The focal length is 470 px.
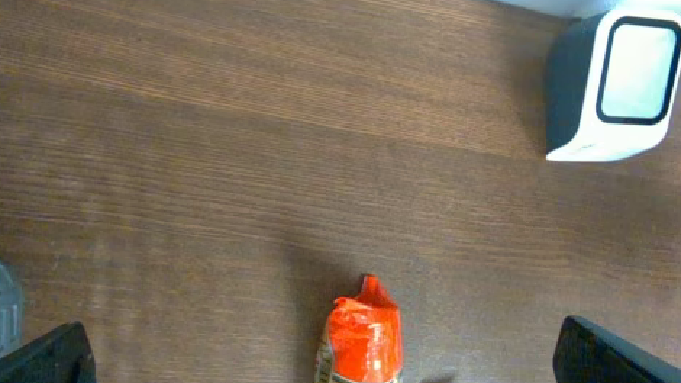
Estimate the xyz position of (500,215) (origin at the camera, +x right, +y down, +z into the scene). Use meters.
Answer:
(0.147, 0.022, 0.439)

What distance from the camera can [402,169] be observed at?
1.376 feet

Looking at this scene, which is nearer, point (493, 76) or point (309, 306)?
point (309, 306)

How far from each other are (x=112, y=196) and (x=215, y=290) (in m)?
0.108

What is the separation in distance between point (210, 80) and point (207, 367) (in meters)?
0.230

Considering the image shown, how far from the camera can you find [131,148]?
1.199ft

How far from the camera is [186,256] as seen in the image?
0.369 m

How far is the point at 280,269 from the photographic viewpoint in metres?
0.386

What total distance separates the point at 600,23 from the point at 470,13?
0.117m

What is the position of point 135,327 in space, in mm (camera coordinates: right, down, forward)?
(-156, 103, 355)

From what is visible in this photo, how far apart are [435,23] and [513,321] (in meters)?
0.283

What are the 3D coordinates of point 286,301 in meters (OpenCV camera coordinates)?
(-0.045, 0.089, 0.384)

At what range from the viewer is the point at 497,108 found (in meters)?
0.449

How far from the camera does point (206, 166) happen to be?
37.9 centimetres

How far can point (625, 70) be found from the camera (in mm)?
389

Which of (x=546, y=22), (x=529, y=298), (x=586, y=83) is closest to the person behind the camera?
(x=586, y=83)

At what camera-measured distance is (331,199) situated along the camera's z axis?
0.401 m

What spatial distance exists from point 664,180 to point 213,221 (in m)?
0.451

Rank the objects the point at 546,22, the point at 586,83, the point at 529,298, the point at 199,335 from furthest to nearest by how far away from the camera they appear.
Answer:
the point at 546,22
the point at 529,298
the point at 586,83
the point at 199,335

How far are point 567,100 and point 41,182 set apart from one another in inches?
17.27

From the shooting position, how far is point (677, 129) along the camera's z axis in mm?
499

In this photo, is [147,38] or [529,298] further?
[529,298]

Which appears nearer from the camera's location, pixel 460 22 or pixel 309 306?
pixel 309 306
